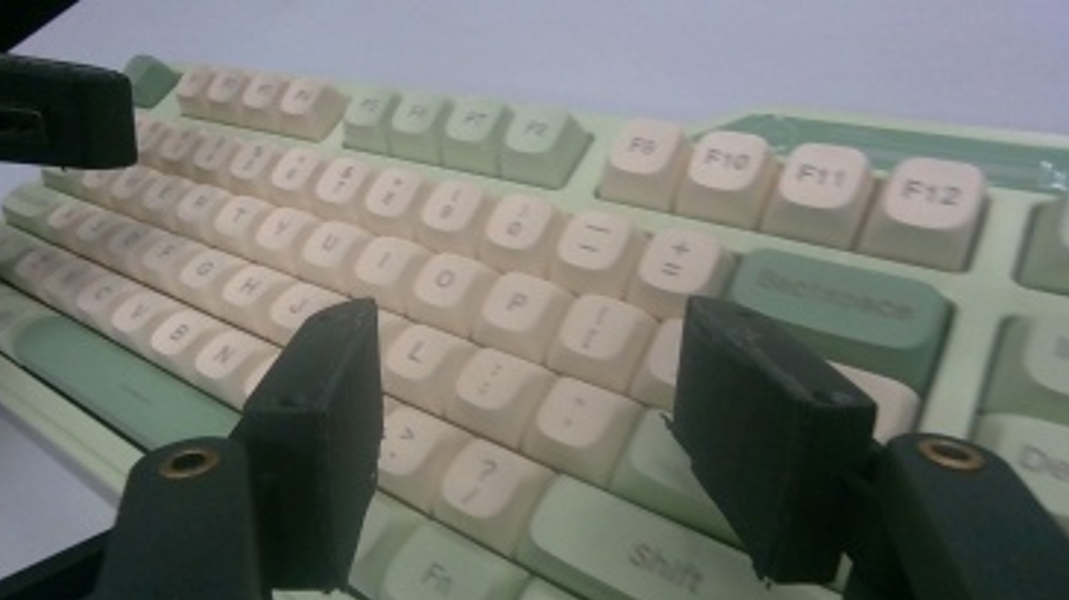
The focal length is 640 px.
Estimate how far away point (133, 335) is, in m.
0.166
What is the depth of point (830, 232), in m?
0.124
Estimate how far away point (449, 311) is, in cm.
14.1
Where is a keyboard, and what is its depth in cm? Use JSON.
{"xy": [531, 226], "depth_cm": 14.3}
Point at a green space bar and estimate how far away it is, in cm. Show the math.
Position in the image: (127, 390)
Endpoints: (103, 421), (139, 358)
Span in the image = sqrt((139 - 103)^2 + (421 - 358)^2) = 73 px
True span: about 1.8 cm
Distance from the camera = focal length * true span / span in the image = 640 * 1.8 / 73 = 15.8 cm
